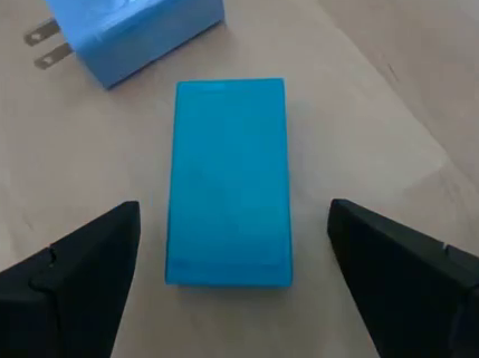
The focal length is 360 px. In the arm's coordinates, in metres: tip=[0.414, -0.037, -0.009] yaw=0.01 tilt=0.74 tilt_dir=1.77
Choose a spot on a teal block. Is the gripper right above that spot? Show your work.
Teal block: pixel (229, 185)
Spot straight below the gripper: (240, 217)
Offset right in the image ≈ -0.002 m
Offset up in the image ≈ 0.008 m
Image right, in the arm's axes = (cos(yaw), sin(yaw)) = (cos(0.01), sin(0.01)) = (1.000, 0.010)
Image up, in the arm's axes = (-sin(yaw), cos(yaw)) = (-0.010, 1.000)
Move = offset right × image right + offset up × image up = -0.002 × (1.000, 0.010) + 0.008 × (-0.010, 1.000) = (-0.002, 0.008) m
Target = tip + move = (0.414, -0.037) + (-0.002, 0.008) = (0.412, -0.029) m
Distance to move = √((-0.002)² + 0.008²) = 0.008 m
Lined up (within 0.02 m)? 0.008 < 0.02, so yes
